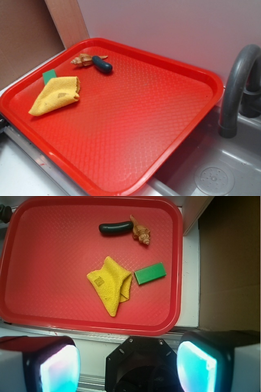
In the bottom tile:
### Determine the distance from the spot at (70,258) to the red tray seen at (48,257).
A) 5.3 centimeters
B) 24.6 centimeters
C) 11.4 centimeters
A

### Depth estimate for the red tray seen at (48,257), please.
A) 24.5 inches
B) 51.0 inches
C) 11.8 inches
C

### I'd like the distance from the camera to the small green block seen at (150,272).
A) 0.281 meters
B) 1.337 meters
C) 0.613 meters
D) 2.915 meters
A

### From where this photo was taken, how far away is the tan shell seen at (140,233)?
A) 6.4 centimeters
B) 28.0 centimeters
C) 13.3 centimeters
B

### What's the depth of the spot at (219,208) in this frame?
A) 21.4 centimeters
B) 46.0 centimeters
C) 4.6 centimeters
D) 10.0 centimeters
A

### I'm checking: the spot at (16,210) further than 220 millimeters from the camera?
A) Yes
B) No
A

